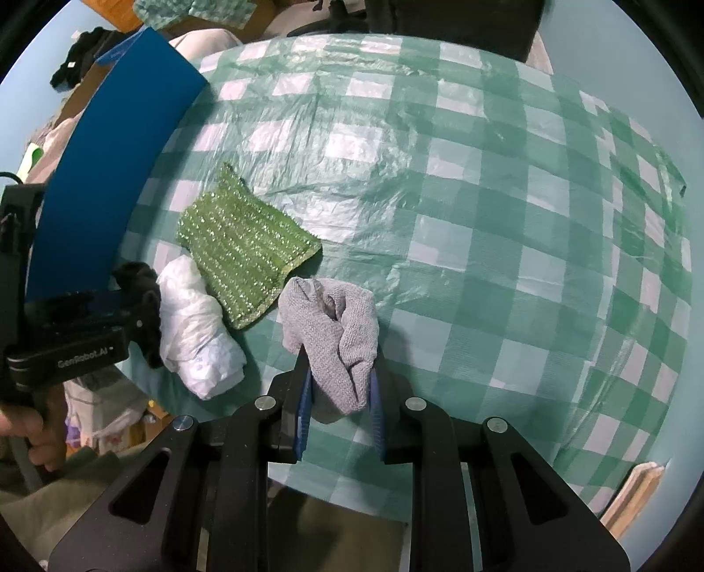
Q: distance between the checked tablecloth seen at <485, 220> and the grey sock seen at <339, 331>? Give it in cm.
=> 11.0 cm
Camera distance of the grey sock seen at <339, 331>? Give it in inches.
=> 4.3 in
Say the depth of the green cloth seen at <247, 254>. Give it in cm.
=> 16.4 cm
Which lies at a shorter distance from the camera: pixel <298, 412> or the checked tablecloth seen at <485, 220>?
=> Pixel <298, 412>
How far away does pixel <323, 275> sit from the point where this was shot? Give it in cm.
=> 16.4 cm
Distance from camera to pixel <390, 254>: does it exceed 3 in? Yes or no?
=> Yes
